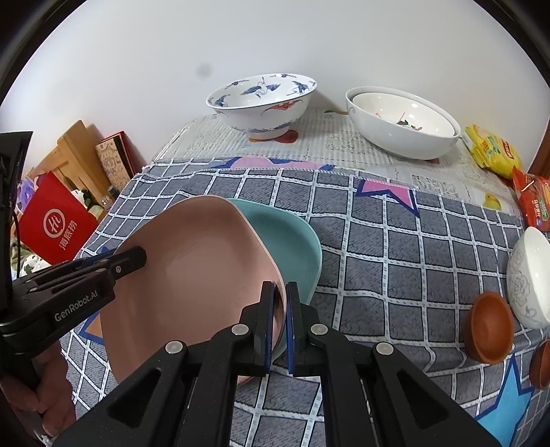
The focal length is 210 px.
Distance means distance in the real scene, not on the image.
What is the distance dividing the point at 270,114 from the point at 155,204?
0.649 ft

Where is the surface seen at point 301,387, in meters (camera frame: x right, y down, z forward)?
(0.016, 0.112, 0.125)

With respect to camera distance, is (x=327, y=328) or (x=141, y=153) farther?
(x=141, y=153)

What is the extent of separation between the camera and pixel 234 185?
0.247 meters

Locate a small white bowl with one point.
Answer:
(529, 279)

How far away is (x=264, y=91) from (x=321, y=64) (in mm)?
125

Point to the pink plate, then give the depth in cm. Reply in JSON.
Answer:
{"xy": [193, 268], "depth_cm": 15.6}

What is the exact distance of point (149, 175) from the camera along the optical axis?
30.5 cm

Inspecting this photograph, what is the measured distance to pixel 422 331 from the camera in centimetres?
13.7

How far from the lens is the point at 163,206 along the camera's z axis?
241 mm

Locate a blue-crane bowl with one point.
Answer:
(261,100)

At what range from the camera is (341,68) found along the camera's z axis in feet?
0.978

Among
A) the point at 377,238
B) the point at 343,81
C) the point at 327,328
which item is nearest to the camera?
the point at 327,328

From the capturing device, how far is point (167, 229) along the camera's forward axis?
0.159m

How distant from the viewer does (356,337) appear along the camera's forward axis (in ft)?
0.467

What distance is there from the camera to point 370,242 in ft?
0.638

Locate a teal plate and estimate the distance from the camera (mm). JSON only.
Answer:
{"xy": [285, 237], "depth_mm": 193}

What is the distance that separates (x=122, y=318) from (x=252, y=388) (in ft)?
0.379

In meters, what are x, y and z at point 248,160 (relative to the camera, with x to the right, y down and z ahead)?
(-0.041, -0.099, 0.272)

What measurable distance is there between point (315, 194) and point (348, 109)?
15.9cm

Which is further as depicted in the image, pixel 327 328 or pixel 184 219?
pixel 184 219
